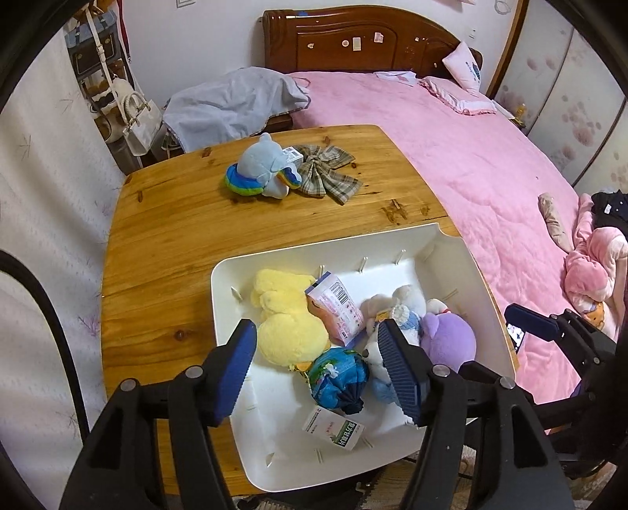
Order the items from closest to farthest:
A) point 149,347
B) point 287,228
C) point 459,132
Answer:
point 149,347, point 287,228, point 459,132

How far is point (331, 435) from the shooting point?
172 millimetres

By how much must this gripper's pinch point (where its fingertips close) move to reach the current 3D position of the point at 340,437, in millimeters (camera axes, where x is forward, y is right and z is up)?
(40, 24, -123)

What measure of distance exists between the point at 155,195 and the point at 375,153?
1.482 feet

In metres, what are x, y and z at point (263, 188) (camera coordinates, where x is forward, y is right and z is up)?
(0.343, -0.075, 0.105)

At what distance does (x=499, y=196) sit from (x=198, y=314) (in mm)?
892

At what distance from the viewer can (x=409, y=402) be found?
69 millimetres

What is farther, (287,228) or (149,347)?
(287,228)

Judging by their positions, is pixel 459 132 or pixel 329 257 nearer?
pixel 329 257

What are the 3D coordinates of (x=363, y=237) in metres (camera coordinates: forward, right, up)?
(0.251, 0.052, 0.024)

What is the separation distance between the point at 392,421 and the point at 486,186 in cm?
76.7

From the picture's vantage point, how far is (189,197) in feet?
1.224

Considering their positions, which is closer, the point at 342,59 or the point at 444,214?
the point at 444,214

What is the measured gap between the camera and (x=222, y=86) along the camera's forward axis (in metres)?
0.644

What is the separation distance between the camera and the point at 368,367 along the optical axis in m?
0.215

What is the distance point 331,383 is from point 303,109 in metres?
0.863

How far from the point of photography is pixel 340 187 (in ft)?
1.281

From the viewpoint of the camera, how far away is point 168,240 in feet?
1.084

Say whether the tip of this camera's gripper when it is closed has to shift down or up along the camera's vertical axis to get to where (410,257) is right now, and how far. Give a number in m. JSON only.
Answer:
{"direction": "up", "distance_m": 0.038}

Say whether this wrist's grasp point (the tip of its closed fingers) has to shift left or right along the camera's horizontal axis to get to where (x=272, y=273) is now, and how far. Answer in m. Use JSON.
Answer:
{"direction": "left", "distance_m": 0.046}

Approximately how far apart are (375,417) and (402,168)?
44.5 cm

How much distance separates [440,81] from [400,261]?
139.3 cm

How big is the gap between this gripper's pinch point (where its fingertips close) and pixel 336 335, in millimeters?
132

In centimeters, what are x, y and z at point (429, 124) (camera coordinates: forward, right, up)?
(76.6, 45.9, 53.4)

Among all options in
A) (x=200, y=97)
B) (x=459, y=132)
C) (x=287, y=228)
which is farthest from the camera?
(x=459, y=132)

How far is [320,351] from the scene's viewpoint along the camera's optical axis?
0.746ft

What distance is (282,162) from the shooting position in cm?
33.5
